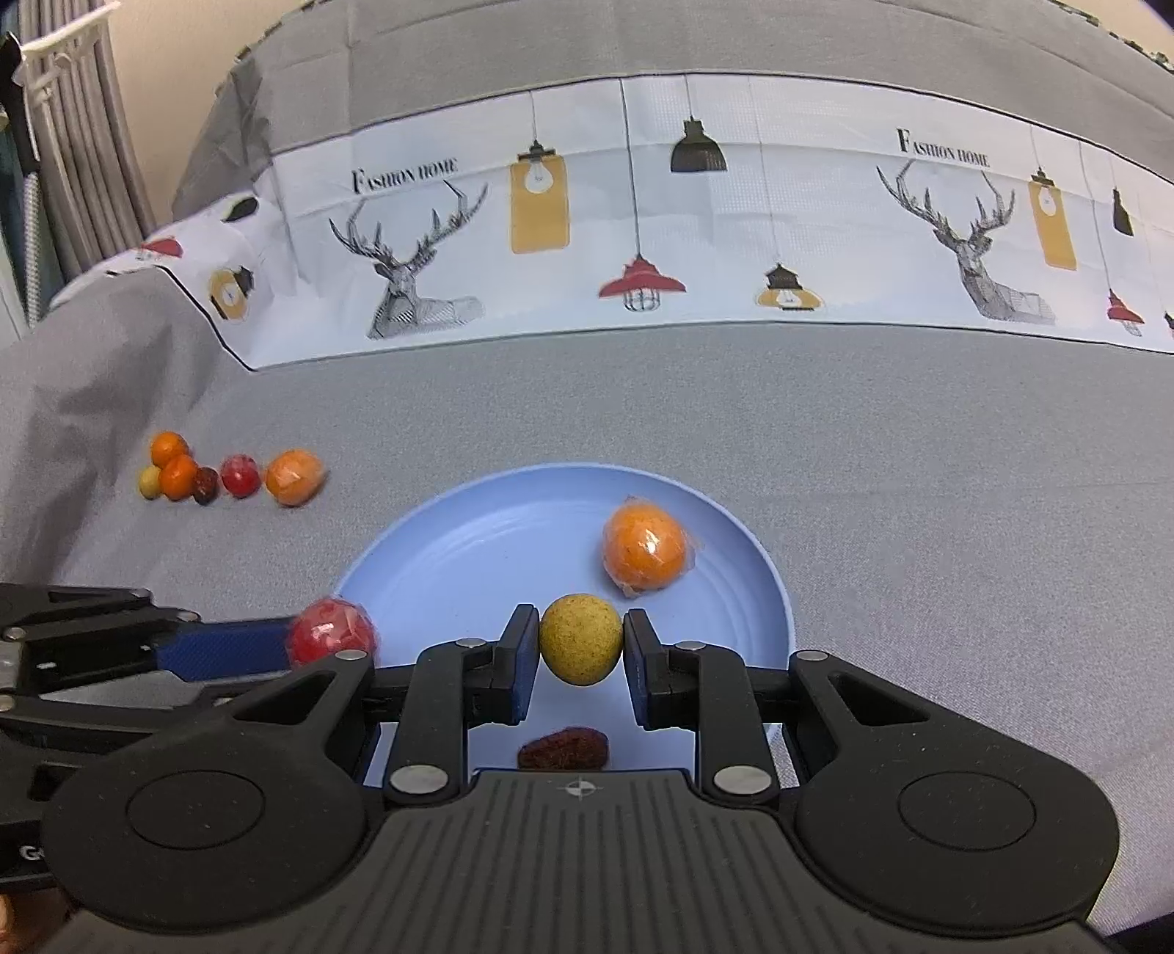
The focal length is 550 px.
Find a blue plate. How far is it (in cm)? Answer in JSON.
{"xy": [511, 538], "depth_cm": 28.3}
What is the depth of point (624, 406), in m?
0.374
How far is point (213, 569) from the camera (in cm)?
29.4
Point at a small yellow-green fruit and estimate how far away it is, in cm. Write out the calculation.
Location: (580, 634)
Opposite edges: (580, 594), (580, 685)
Apparent size = 685 − 594 = 91 px
Actual size ≈ 2.3 cm
Depth = focal length × actual size / apparent size = 550 × 2.3 / 91 = 13.9 cm
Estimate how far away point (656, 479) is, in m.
0.270
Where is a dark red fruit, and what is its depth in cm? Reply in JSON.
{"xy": [569, 750], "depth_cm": 17.6}
